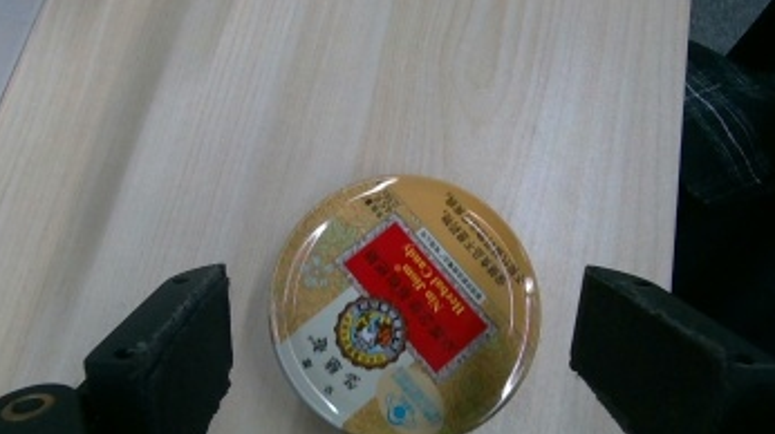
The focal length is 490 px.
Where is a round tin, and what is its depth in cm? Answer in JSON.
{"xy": [404, 289], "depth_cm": 12.5}
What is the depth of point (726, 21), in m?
0.94
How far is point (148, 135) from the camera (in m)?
0.16
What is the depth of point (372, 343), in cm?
12.2
